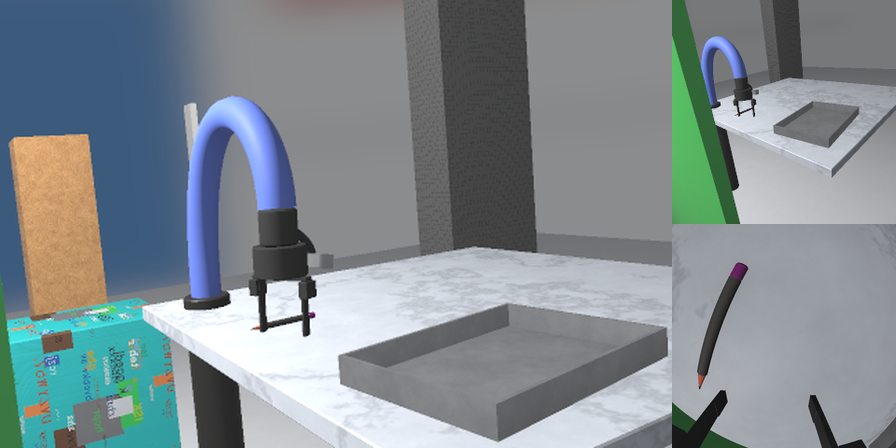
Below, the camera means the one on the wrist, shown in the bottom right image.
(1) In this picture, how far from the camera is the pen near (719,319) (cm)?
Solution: ~7.8 cm
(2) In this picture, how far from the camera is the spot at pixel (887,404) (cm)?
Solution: ~10.7 cm
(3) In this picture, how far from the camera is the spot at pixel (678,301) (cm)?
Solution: ~8.3 cm
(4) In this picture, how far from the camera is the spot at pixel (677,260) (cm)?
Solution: ~7.6 cm
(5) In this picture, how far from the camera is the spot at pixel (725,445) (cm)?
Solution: ~26.1 cm
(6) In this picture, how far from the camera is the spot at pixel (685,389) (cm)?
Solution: ~9.8 cm
